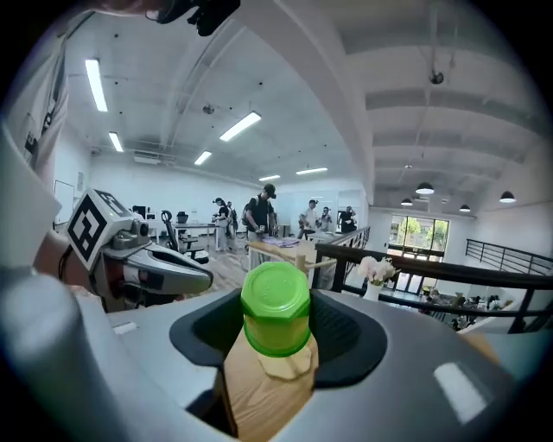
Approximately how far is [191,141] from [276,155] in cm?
333.7

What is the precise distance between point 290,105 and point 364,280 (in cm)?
402.4

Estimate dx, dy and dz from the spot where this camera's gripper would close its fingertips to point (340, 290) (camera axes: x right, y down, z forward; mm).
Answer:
(405, 350, 609)

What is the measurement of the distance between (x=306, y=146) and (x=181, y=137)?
4.36m

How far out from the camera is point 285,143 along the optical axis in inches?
161.20

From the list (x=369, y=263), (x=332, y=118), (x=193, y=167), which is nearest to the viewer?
(x=369, y=263)

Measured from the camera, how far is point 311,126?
9.971 ft

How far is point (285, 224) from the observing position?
239.10 inches

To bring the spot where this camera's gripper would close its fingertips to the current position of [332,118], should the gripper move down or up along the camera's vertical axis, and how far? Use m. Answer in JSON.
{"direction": "up", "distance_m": 1.095}

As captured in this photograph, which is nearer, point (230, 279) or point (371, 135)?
point (230, 279)

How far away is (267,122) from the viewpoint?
9.800ft

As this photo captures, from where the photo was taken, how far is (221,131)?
3369mm

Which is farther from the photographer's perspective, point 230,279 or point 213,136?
point 213,136

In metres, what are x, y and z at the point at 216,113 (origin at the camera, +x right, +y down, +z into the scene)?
(-1.512, -2.827, 2.534)

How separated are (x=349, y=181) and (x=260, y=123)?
3873 mm

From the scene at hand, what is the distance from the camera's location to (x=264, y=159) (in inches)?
214.52

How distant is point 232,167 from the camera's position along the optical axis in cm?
564.5

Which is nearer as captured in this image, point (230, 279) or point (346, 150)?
point (230, 279)

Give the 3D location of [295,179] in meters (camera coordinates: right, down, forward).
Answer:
(0.903, -2.114, 5.864)

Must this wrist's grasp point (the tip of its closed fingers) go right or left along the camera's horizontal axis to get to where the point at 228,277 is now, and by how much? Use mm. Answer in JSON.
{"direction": "left", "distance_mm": 873}

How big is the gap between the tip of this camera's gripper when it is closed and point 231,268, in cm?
283.0

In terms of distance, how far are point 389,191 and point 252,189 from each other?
6.83m

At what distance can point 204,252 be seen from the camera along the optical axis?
2.01 meters

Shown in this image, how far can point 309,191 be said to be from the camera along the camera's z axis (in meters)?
5.51

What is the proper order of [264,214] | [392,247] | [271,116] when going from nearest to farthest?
1. [264,214]
2. [271,116]
3. [392,247]

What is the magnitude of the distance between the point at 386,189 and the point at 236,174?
23.880ft

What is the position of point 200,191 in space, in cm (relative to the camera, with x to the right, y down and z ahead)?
(-329.3, -147.8, 508.9)
